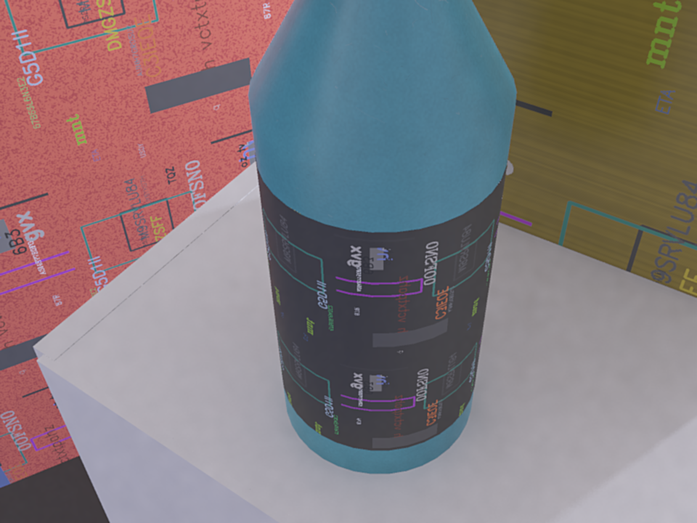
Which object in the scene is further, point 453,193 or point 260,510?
point 260,510

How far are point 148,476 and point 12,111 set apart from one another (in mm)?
546

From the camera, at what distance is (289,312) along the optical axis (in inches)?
9.99

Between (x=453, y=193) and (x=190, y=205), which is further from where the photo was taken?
(x=190, y=205)

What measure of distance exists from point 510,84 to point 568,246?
0.164 metres

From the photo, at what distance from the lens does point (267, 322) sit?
342mm

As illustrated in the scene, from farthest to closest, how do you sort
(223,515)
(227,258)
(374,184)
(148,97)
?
(148,97) > (227,258) > (223,515) > (374,184)

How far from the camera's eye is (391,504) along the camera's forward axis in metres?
0.286

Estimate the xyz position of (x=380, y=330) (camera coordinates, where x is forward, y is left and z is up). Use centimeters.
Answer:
(23.9, -0.9, -1.9)

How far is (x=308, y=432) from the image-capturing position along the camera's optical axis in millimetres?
294

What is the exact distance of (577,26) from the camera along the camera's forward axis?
0.299 meters

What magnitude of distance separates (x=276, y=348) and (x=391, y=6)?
6.87 inches

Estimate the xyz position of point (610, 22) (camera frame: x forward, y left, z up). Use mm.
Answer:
(292, -89, 81)

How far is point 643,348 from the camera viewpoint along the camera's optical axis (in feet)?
1.082

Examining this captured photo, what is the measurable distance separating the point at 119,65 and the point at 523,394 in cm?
60.5

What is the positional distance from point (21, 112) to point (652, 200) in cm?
62.9

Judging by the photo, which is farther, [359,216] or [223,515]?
[223,515]

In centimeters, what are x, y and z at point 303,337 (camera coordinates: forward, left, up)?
(25.5, 1.3, -2.3)

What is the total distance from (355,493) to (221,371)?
0.072m

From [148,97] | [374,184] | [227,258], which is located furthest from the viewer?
[148,97]

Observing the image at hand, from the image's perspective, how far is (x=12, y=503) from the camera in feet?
2.512

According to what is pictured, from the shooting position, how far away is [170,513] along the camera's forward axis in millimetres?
352

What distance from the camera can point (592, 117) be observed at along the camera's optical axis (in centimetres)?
31.9
